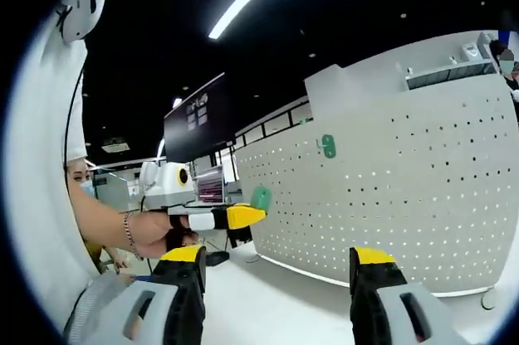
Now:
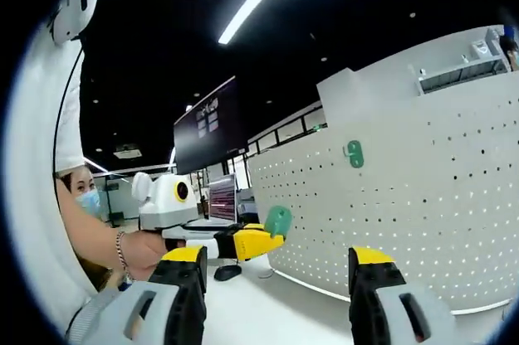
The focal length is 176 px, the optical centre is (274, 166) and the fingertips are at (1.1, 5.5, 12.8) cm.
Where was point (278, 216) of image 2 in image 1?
[261, 195]
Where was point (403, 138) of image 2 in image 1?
[371, 132]
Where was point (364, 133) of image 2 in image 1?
[337, 128]
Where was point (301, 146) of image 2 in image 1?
[283, 139]
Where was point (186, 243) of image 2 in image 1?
[188, 218]
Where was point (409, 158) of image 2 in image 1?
[378, 150]
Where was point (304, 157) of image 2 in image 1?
[284, 149]
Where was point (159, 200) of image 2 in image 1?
[165, 183]
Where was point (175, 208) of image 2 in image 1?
[178, 190]
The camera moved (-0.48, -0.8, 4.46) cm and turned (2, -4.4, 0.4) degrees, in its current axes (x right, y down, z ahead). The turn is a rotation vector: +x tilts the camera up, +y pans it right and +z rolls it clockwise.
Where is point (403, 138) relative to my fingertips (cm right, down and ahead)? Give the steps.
Same point in image 1: (371, 132)
Lens distortion: too large to triangulate
Depth by eye ≈ 19.7 cm
Right of the camera ≈ 18.0 cm
Down from the camera ≈ -4.0 cm
From the fingertips = (right, down, depth) - fingertips = (18.0, -4.0, 19.7) - (1.1, 5.5, 12.8) = (16.9, -9.5, 6.9) cm
Would closing now pinch that exact spot? no
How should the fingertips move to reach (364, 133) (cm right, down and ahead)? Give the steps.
Same point in image 1: (337, 128)
Lens distortion: too large to triangulate
Depth by eye ≈ 24.6 cm
Right of the camera ≈ 13.9 cm
Down from the camera ≈ -5.1 cm
From the fingertips = (right, down, depth) - fingertips = (13.9, -5.1, 24.6) - (1.1, 5.5, 12.8) = (12.8, -10.6, 11.8) cm
Would closing now pinch that exact spot? no
